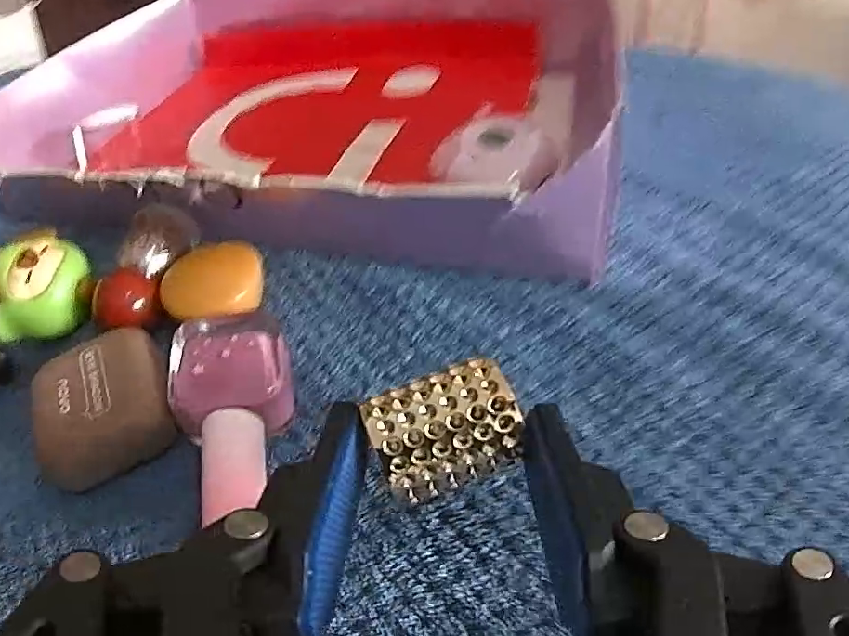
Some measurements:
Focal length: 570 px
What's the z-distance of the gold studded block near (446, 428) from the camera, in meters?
0.108 meters
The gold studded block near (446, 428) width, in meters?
0.029 meters
